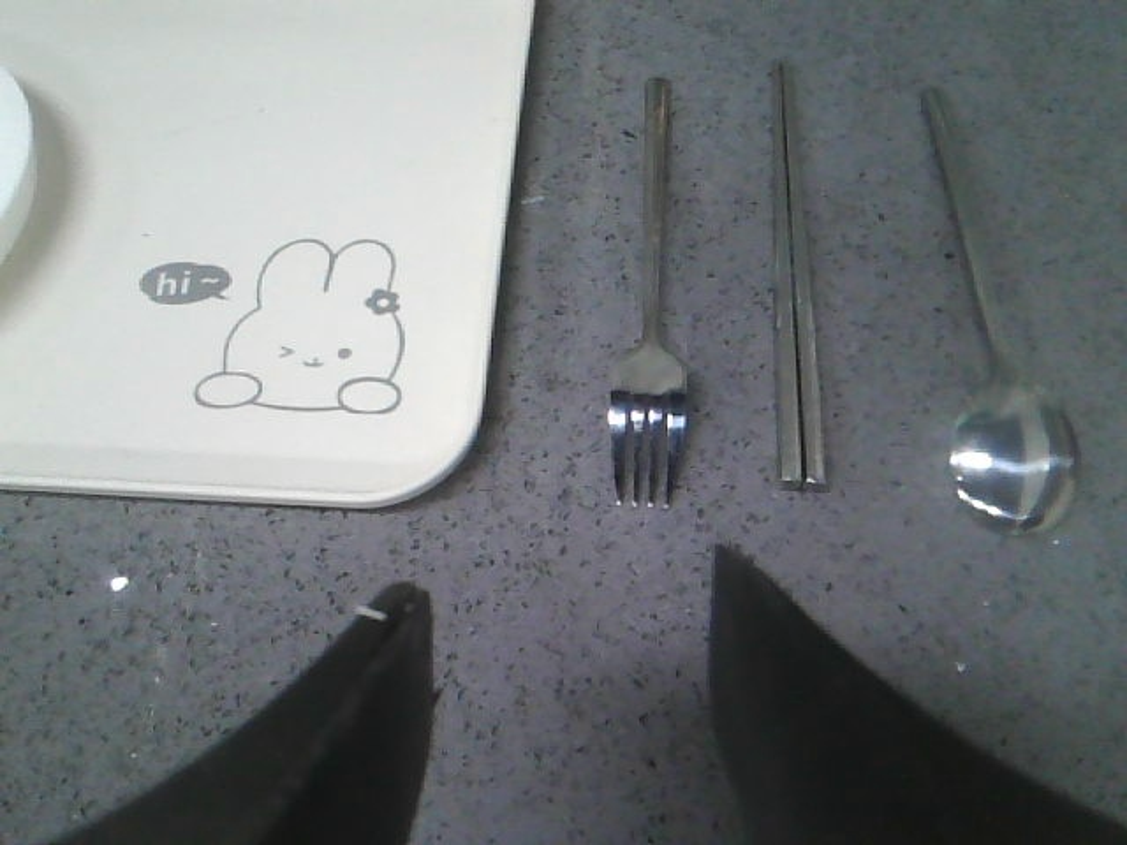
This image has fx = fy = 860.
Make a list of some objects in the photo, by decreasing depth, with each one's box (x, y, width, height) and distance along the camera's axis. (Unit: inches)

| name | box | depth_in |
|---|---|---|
| white tray | [0, 0, 534, 507] | 12.3 |
| silver fork | [608, 77, 79, 430] | 10.7 |
| metal chopstick | [775, 62, 53, 427] | 10.5 |
| silver spoon | [923, 88, 156, 445] | 10.4 |

